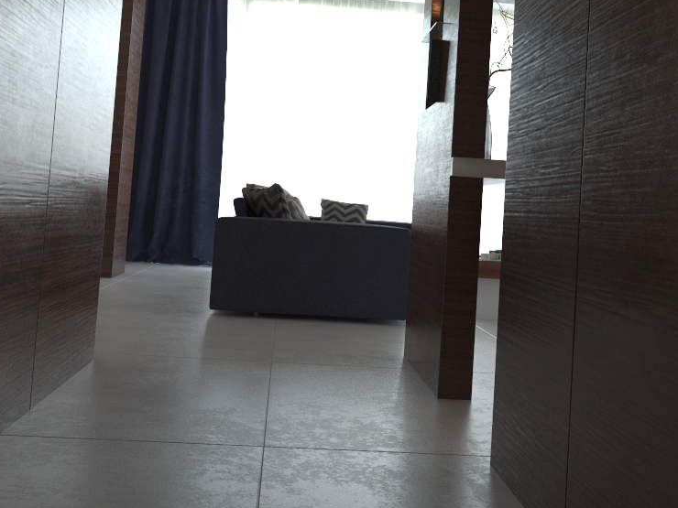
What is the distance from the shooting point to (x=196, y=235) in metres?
7.34

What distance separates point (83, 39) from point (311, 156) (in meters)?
5.18

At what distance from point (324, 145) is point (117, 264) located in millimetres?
2426

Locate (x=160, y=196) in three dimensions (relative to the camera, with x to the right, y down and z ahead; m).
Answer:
(-1.60, -0.52, 7.26)

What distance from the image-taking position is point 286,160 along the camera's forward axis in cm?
743

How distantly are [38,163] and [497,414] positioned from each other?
127 centimetres

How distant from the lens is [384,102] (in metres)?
7.46

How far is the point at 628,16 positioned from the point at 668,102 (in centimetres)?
21

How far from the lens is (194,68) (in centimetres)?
730

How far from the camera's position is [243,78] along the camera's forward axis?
7323mm

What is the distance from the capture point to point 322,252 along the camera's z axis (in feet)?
13.6

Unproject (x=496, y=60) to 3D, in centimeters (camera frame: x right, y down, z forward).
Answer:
(149, -182, 749)

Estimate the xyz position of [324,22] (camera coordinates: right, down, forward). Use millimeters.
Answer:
(-134, -2171, 7418)

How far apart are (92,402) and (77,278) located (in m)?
0.43

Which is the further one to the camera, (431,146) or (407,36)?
(407,36)

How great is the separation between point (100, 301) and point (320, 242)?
4.12 feet

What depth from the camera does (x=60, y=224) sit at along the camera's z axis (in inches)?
89.7

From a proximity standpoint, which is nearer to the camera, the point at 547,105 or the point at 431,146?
the point at 547,105

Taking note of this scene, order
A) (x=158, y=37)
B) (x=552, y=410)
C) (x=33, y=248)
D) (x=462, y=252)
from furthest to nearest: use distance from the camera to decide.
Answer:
(x=158, y=37) > (x=462, y=252) > (x=33, y=248) > (x=552, y=410)

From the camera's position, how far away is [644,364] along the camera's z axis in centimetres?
115

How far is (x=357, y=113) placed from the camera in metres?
7.46

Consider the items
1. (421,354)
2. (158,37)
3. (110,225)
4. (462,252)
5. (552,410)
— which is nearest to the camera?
(552,410)

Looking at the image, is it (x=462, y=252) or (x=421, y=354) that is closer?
(x=462, y=252)
